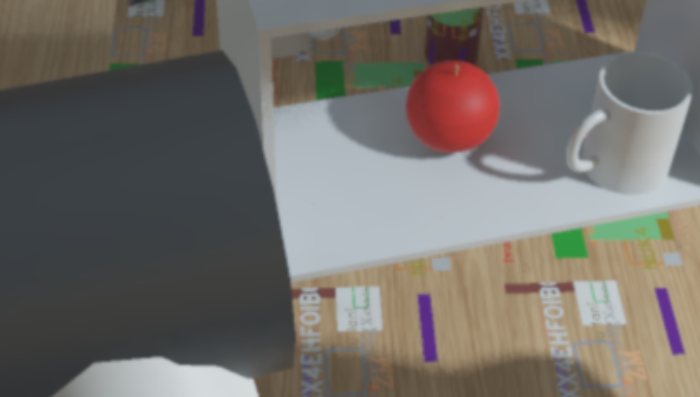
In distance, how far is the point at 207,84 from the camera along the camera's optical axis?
13.30 inches

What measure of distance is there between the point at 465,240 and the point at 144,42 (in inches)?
15.64

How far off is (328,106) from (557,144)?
216mm

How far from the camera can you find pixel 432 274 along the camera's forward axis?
1013 mm

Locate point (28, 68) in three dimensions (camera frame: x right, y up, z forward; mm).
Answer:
(-600, 243, 2279)

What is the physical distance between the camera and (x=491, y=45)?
1.21 meters

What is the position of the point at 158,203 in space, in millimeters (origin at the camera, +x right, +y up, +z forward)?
(-50, -1, 317)

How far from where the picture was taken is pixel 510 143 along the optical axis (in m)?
1.11

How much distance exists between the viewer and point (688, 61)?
1.09 meters

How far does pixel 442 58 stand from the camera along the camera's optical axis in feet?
3.83

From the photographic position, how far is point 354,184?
107.0 centimetres

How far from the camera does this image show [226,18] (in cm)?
97.8

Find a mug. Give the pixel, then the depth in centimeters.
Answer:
(628, 134), 101.7 centimeters

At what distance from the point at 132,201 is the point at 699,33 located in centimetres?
84.5

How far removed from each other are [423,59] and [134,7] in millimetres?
302
